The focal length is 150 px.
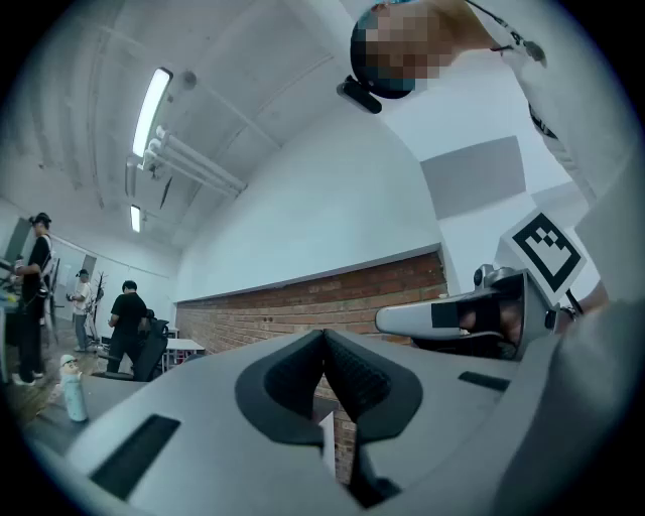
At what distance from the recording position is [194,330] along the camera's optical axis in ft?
6.787

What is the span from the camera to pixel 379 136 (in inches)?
33.92

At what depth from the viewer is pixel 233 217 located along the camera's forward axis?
1.798 metres

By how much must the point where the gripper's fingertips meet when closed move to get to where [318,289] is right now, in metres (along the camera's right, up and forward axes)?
(-0.029, -0.157, 0.816)

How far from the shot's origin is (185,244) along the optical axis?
11.989 feet

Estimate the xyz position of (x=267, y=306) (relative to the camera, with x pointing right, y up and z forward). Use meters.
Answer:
(-0.433, -0.406, 1.133)

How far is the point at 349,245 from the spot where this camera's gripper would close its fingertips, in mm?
654

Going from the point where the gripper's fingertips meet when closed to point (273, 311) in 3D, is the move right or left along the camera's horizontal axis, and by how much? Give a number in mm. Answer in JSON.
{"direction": "left", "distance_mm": 375}

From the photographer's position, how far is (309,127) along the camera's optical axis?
1.500m

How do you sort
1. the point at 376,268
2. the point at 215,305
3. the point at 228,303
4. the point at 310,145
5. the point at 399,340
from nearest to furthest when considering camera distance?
the point at 399,340
the point at 376,268
the point at 310,145
the point at 228,303
the point at 215,305

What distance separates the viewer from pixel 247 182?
195.3 cm

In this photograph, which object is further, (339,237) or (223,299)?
(223,299)

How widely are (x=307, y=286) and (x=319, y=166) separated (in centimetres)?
91.1

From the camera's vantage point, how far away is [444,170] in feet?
1.274

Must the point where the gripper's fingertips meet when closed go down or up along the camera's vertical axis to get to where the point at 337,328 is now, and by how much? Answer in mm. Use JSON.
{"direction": "down", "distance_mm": 344}

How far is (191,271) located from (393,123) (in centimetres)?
357.8

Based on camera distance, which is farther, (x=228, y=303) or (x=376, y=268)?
(x=228, y=303)

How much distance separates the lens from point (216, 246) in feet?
6.175

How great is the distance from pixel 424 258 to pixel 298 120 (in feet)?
6.456

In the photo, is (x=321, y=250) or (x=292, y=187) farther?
(x=292, y=187)

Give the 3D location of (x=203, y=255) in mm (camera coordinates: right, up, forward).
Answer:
(-2014, 4, 2194)

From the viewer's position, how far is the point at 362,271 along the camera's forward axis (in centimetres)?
81.2

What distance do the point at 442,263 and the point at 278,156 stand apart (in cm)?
196.7

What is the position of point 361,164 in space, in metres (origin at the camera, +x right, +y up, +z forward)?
(0.246, 0.577, 0.867)

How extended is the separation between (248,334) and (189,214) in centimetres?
310.9

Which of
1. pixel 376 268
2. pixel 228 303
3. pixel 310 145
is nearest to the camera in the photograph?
pixel 376 268

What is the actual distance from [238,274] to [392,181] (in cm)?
137.4
